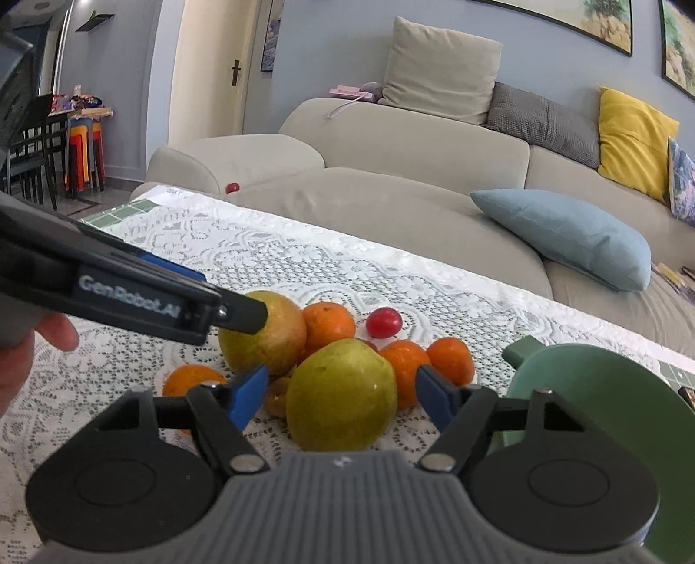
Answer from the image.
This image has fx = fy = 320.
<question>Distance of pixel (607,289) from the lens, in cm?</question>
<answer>around 50.0 cm</answer>
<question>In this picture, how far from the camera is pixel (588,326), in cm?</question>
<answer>around 37.3 cm</answer>
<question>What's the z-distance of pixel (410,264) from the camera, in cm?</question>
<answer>around 45.2 cm</answer>
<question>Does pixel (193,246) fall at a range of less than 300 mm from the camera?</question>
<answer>no</answer>
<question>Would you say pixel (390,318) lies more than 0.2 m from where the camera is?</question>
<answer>yes</answer>
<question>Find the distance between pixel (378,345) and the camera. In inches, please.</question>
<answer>around 11.3 in</answer>
